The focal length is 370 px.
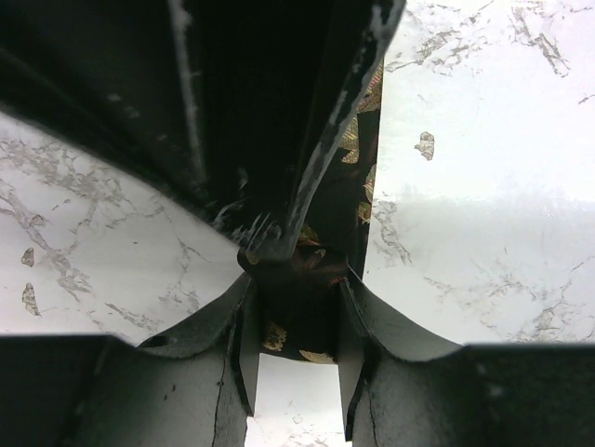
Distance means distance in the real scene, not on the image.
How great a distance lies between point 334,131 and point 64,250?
0.480 ft

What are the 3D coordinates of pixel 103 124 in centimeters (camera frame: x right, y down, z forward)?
(-3.5, -1.8, 6.3)

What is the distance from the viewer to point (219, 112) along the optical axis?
63mm

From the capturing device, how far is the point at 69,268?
0.16 metres

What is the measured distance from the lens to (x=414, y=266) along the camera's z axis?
160 millimetres

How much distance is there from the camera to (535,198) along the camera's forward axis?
0.15 m

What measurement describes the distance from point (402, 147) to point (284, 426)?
150 mm

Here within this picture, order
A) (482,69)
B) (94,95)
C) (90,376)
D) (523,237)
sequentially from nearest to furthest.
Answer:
1. (90,376)
2. (94,95)
3. (482,69)
4. (523,237)

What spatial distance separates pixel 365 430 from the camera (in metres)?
0.07

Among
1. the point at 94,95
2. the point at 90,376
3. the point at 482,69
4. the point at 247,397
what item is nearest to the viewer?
the point at 90,376

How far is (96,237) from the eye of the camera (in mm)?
154

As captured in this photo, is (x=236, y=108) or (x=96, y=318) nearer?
(x=236, y=108)

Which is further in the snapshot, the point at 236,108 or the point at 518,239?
the point at 518,239

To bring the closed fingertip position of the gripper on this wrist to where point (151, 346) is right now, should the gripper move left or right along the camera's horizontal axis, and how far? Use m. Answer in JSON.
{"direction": "left", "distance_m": 0.027}

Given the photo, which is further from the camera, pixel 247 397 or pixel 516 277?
pixel 516 277

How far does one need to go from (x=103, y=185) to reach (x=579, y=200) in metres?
0.20

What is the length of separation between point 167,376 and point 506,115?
148 mm

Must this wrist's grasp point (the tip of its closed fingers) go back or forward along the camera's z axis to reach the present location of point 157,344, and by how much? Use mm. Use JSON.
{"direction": "back", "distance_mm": 79}

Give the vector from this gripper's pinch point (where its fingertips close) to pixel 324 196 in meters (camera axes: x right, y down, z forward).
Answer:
(0.010, -0.030, -0.010)

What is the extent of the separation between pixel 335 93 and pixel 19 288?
0.18 meters

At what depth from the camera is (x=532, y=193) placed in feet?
0.49

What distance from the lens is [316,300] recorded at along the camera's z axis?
135 millimetres

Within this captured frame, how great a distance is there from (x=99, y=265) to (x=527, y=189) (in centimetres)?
18.5

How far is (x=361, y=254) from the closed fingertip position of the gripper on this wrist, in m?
0.03

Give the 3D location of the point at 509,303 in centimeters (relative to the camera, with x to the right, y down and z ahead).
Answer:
(9.5, 3.6, 16.6)

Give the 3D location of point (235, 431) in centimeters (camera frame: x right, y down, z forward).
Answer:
(-1.3, 4.1, 7.2)

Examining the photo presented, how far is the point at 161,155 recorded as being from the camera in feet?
0.23
